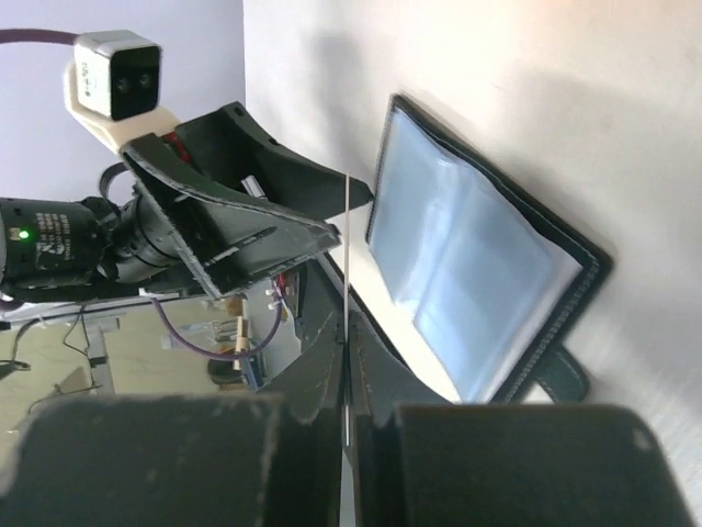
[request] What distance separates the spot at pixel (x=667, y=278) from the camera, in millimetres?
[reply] That's 120 millimetres.
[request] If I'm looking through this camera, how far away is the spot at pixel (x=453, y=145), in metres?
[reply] I'd say 0.196 metres.
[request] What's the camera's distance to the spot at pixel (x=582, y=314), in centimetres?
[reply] 14.7 centimetres from the camera.
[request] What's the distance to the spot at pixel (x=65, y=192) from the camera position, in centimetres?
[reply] The spot at pixel (x=65, y=192) sits about 69.7 centimetres away.
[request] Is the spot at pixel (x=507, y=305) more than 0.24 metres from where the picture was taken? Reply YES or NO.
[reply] NO
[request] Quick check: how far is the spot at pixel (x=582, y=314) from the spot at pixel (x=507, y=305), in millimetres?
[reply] Best guess: 30 millimetres.
